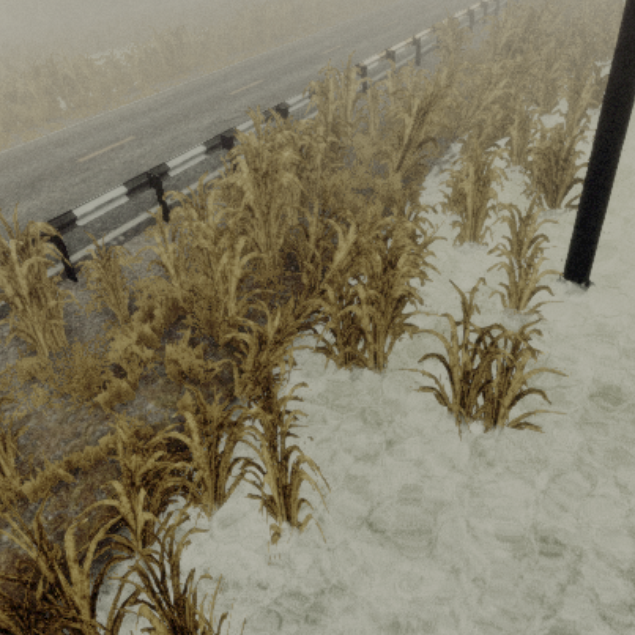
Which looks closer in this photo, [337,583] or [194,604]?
[194,604]

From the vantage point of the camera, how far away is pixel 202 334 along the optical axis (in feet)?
19.4

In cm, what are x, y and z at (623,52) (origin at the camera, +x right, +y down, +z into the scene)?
(300, -265, 507)

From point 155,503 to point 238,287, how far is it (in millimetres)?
2455

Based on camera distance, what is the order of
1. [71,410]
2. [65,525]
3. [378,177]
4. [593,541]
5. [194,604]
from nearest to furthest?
[194,604]
[65,525]
[593,541]
[71,410]
[378,177]

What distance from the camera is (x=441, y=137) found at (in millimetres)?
10992

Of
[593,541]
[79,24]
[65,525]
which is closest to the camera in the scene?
[65,525]

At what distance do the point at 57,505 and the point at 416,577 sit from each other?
3.04m

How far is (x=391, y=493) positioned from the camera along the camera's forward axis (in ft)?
16.5

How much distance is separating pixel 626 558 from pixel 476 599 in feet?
4.10

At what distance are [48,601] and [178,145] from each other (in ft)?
32.7

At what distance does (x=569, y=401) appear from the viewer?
5847 millimetres

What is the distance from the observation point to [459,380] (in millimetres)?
4985

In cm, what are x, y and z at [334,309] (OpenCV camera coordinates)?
(16, -12, 549)

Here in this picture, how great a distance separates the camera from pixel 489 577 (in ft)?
14.7

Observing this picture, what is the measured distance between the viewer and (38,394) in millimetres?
5221

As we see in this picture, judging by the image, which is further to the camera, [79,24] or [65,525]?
[79,24]

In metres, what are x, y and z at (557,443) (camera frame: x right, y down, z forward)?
(2.25, 1.14, 5.43)

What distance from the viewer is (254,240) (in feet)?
22.2

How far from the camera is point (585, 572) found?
4.52m

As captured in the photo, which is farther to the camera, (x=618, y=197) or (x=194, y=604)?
(x=618, y=197)

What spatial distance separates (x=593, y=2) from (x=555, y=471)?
19475 millimetres

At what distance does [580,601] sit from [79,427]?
444 cm
